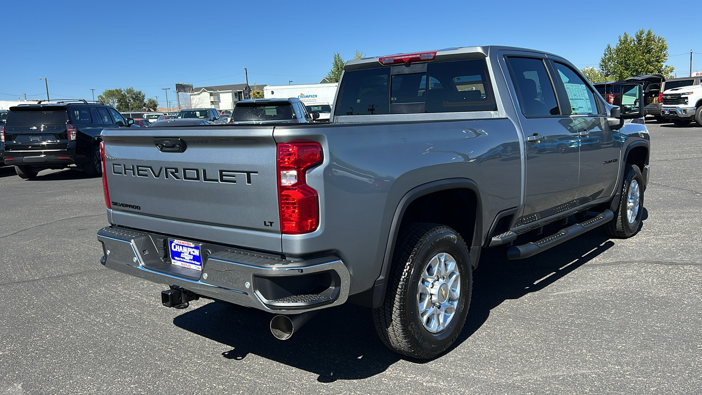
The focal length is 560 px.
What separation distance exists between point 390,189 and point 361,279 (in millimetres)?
523

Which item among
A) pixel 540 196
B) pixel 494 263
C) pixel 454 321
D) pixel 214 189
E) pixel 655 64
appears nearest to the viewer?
pixel 214 189

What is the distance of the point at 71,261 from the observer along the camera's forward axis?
6031 millimetres

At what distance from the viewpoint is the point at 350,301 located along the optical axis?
322 centimetres

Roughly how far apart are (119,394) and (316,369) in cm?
115

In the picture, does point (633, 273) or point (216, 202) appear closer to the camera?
point (216, 202)

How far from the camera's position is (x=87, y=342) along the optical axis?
3.93 metres

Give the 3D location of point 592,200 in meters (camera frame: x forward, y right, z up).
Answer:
(5.59, 2.41, -0.03)

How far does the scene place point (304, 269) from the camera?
2762mm

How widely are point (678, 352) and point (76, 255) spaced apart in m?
5.87

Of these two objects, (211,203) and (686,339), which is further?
(686,339)

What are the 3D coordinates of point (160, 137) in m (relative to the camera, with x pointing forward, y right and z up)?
(3.29, -1.12, 0.35)

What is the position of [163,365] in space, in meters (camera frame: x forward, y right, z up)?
(3.56, -1.19, -1.07)

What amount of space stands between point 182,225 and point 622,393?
2649mm

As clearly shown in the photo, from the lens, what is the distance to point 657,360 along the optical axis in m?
3.43

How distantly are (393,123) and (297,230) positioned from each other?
0.93 meters

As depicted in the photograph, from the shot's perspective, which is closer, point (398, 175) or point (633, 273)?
point (398, 175)

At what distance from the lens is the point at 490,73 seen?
4.43m

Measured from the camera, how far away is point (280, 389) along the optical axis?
127 inches

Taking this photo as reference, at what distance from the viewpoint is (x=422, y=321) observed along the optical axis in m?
3.44

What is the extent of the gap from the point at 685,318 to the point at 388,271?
2.42 meters

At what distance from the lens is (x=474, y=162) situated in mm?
3768

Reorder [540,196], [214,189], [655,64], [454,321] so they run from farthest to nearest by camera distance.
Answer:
[655,64] → [540,196] → [454,321] → [214,189]
